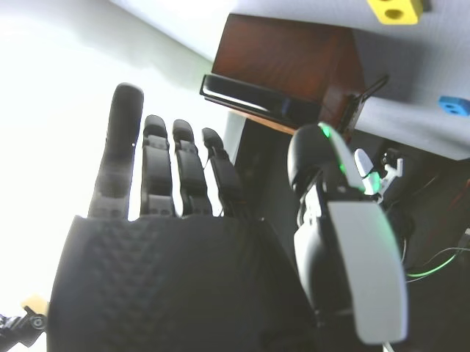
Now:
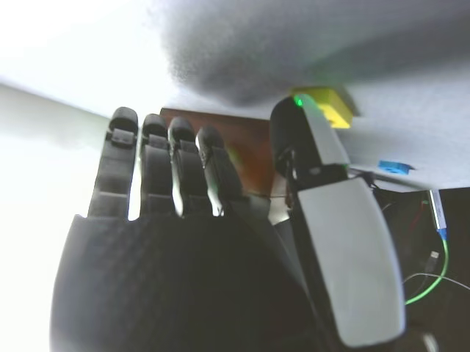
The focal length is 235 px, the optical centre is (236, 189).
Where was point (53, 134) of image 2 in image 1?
[121, 46]
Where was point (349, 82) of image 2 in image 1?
out of view
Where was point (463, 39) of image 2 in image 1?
out of view
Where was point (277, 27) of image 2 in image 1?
out of view
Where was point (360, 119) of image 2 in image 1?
[430, 15]
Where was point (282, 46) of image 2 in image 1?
out of view
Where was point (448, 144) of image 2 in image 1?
out of view
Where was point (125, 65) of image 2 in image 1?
out of view
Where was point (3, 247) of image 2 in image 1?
[74, 145]
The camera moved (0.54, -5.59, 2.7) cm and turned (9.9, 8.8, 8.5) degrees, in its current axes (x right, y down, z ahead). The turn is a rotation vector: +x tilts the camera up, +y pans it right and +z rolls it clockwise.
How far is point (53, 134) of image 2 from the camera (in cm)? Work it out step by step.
Match in image 1: (121, 46)
Lens distortion: too large to triangulate
Depth ~ 36.7 cm
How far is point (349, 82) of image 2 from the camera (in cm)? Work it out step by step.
Match in image 1: out of view, so can't triangulate
Depth ~ 10.9 cm
